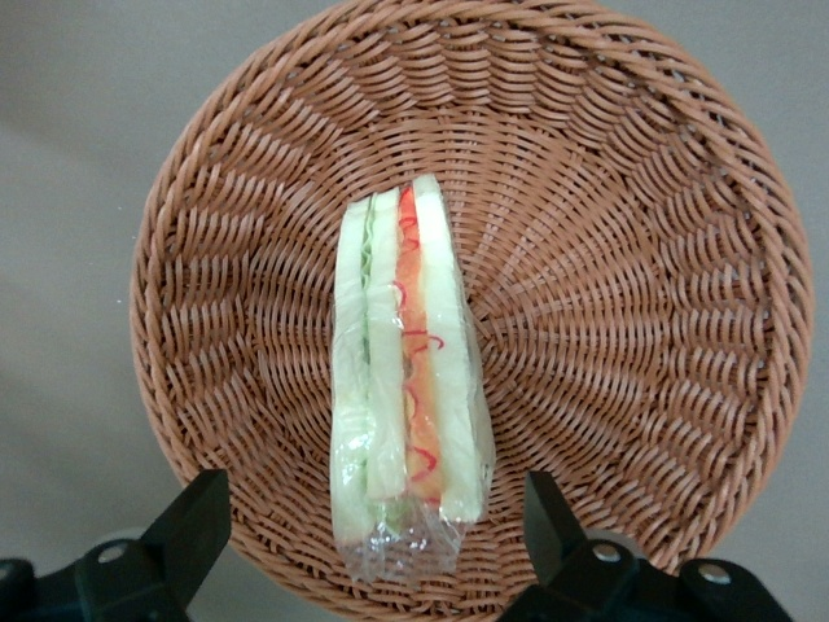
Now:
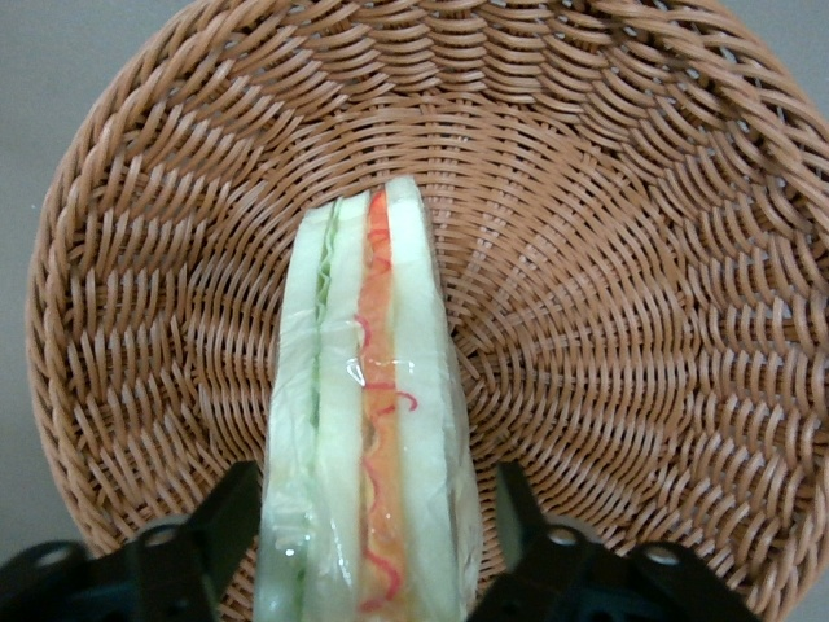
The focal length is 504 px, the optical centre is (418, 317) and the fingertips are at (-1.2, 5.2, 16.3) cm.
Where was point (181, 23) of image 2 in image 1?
[256, 61]
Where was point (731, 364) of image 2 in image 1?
[696, 322]
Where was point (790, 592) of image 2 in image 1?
[742, 497]
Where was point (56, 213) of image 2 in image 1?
[156, 209]
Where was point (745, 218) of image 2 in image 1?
[699, 201]
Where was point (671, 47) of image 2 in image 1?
[632, 70]
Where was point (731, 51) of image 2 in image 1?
[679, 72]
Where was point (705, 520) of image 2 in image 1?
[678, 450]
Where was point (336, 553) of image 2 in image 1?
[389, 443]
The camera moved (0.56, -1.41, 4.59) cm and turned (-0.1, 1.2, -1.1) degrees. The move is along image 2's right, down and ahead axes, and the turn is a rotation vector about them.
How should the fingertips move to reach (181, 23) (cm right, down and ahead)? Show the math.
In image 1: (256, 61)
Lens distortion: small
Corrected for the turn = (256, 61) rotated by (0.1, -1.2, 1.1) degrees = (249, 55)
Disparity in x = 249 - 181 = 68 px
Pixels from centre = 249 - 418 = -169 px
Depth = (focal length · move right - pixels from centre · move ahead) / disparity = (504 · 0.56 - (-169) · 4.59) / 68 = (282.24 - (-775.71)) / 68 = 1057.95 / 68 = 15.6 cm
Right of the camera = (x - centre x) · depth / focal length = (181 - 418) · 15.6 / 504 = -7.3 cm
Down from the camera = (y - centre y) · depth / focal length = (23 - 317) · 15.6 / 504 = -9.1 cm
From the fingertips = (right, down, depth) - fingertips = (-7.3, -9.1, 15.6) - (-1.2, 5.2, 16.3) = (-6.1, -14.3, -0.7) cm
Is that point where the fingertips would close? no
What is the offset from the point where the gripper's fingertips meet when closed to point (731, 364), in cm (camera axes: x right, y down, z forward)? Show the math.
In image 1: (696, 322)
Lens distortion: small
Corrected for the turn = (696, 322) rotated by (0.1, -1.2, 1.1) degrees = (682, 326)
Disparity in x = 682 - 731 = -49 px
Pixels from centre = 682 - 418 = 264 px
Depth = (focal length · move right - pixels from centre · move ahead) / disparity = (504 · 0.56 - 264 · 4.59) / (-49) = (282.24 - 1211.76) / (-49) = -929.52 / (-49) = 19.0 cm
Right of the camera ≈ 12.0 cm
Down from the camera ≈ 1.8 cm
From the fingertips = (right, down, depth) - fingertips = (12.0, 1.8, 19.0) - (-1.2, 5.2, 16.3) = (13.2, -3.4, 2.7) cm
Is that point where the fingertips would close? no
